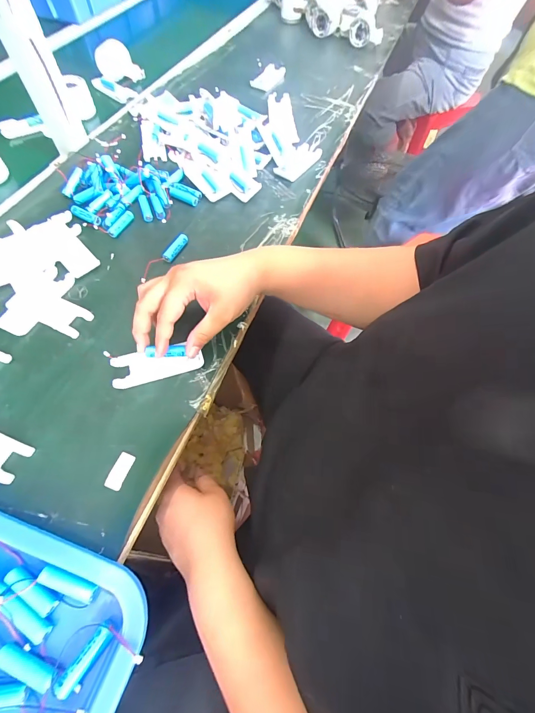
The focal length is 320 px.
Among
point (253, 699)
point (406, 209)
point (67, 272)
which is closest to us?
point (253, 699)

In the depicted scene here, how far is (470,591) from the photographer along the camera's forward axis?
14.7cm

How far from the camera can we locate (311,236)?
1.566 m

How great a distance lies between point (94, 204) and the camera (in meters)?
0.493

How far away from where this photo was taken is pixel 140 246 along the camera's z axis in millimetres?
475

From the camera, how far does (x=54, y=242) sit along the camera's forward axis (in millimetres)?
452

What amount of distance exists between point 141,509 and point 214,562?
3.52 inches

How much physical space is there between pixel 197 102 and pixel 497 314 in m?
0.708

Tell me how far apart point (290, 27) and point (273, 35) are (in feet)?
0.262

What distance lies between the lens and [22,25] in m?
0.413

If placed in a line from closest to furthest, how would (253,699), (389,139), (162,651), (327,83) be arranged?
(253,699) < (162,651) < (327,83) < (389,139)

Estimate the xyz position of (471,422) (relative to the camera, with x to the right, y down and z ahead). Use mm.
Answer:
(118, 38, 183)

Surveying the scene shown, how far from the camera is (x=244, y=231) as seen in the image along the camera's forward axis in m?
0.496

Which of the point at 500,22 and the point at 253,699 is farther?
the point at 500,22

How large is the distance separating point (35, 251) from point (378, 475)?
0.510 m

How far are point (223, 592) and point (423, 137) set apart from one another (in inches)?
72.30

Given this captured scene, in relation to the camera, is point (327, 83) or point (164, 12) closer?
point (327, 83)

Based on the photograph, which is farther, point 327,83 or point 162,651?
point 327,83

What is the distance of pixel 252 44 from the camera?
832mm

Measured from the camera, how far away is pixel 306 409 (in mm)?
333

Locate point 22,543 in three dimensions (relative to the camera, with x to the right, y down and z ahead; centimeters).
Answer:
(-20.6, 15.7, 26.5)

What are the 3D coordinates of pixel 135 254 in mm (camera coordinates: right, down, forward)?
(-195, -150, 467)

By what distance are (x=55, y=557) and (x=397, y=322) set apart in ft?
1.173
